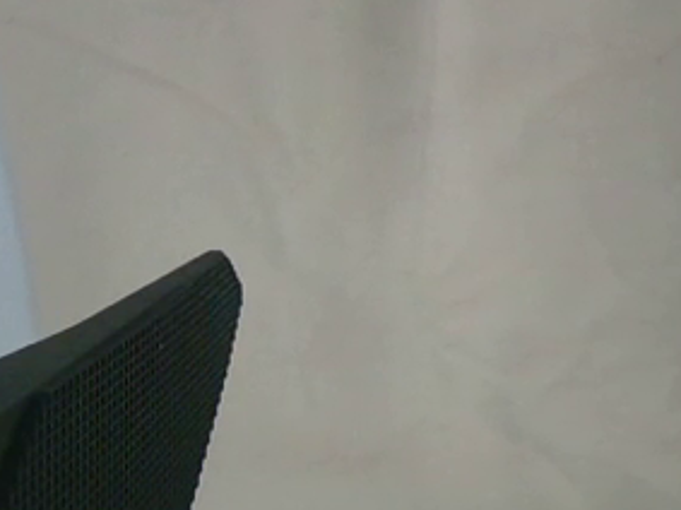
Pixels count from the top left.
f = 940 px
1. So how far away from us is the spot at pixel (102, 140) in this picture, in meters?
Somewhere near 0.323m.
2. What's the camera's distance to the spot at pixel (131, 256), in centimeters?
Approximately 33.8cm.
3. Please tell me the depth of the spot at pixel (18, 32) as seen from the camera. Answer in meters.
Roughly 0.312m.
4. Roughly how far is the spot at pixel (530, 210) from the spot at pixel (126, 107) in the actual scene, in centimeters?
Just about 13.6cm.
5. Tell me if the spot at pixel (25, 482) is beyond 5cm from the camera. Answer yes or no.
yes
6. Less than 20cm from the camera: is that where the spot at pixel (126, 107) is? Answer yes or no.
no
